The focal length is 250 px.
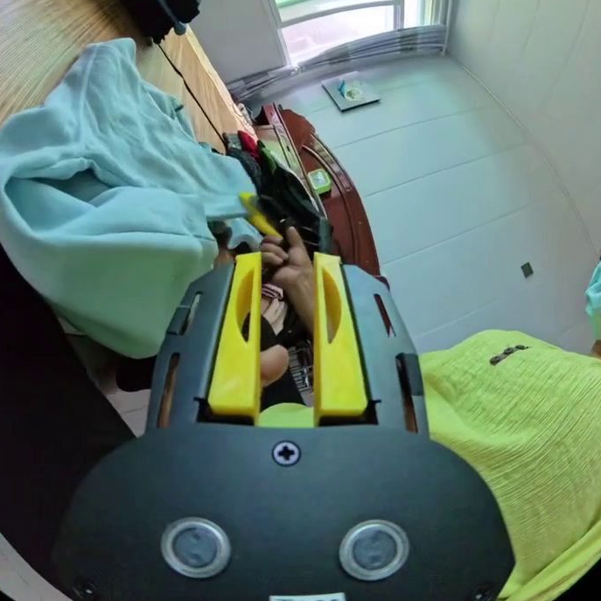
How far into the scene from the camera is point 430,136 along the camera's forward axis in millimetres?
2253

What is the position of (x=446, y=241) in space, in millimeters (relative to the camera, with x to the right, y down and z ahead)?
(1450, -527, 2148)

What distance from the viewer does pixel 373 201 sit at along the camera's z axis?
7.595ft

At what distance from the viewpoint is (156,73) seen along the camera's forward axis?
458mm

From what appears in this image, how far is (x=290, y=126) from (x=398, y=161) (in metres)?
1.323

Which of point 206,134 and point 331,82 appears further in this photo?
point 331,82

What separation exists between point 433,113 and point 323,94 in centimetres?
149.9

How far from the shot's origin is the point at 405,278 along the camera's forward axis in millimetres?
2190

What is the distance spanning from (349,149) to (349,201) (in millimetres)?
788

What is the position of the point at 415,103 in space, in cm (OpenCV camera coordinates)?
(156.0, -244.3, 231.1)

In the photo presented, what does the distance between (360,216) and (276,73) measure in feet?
7.614

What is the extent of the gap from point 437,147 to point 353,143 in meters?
1.008

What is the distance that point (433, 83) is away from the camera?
2279 millimetres

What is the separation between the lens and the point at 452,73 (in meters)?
2.226

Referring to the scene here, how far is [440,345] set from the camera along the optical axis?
2084mm

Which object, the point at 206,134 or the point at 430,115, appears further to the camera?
the point at 430,115

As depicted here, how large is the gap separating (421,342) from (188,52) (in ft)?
9.075

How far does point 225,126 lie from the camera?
4.006 ft

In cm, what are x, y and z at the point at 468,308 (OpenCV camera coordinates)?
(160.2, 12.7, 206.7)

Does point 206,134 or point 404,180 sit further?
point 404,180

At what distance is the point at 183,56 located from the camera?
28.06 inches
